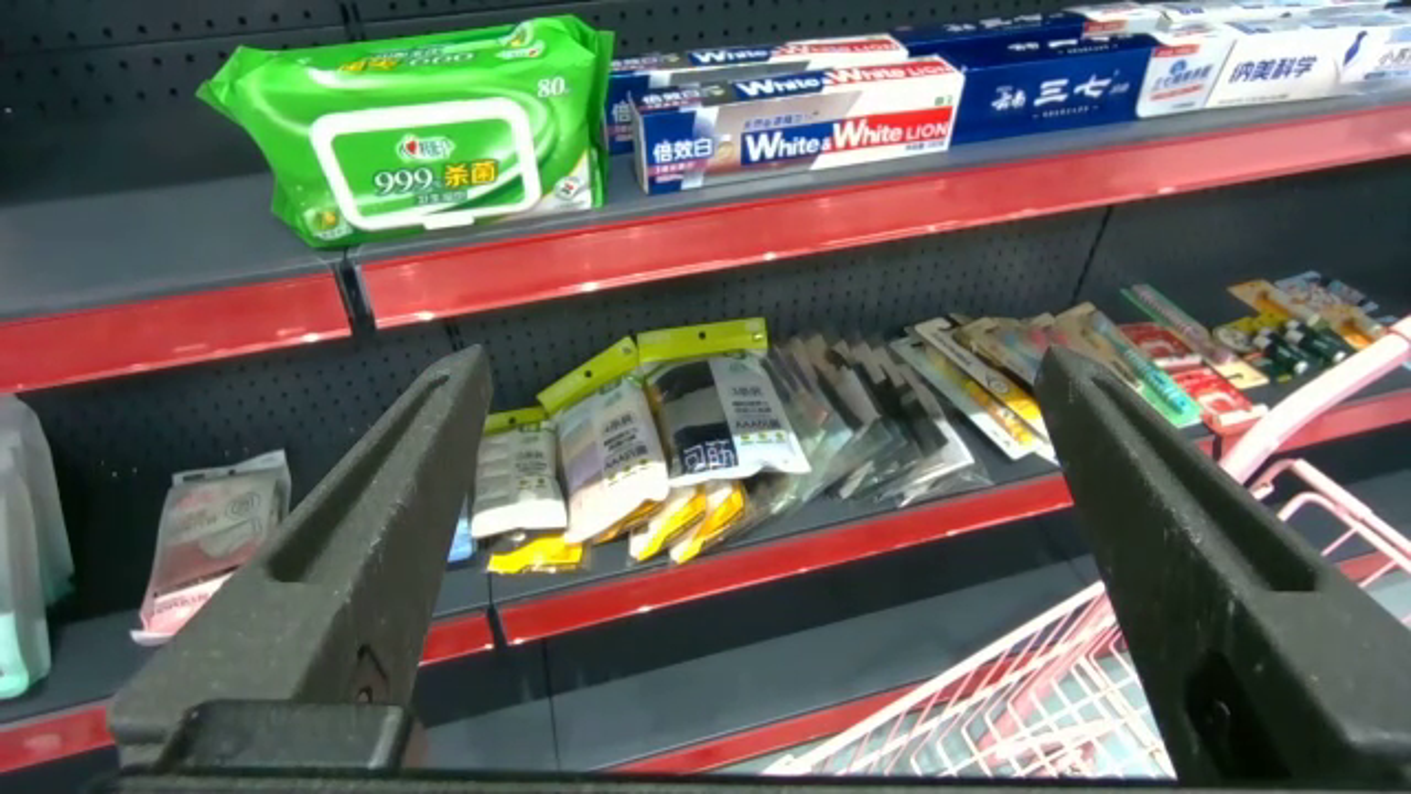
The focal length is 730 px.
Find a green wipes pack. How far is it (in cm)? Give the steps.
Location: (424, 131)
Edges: (262, 149), (600, 116)
Span in pixels = √((600 - 262)² + (149 - 116)²) = 340 px
True span ≈ 18.3 cm
Depth = focal length · true span / span in pixels = 730 · 18.3 / 340 = 39.3 cm
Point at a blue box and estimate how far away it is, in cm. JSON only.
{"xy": [1050, 84], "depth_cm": 51.0}
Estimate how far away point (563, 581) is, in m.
0.739
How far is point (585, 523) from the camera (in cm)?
74.3
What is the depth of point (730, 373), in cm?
79.9
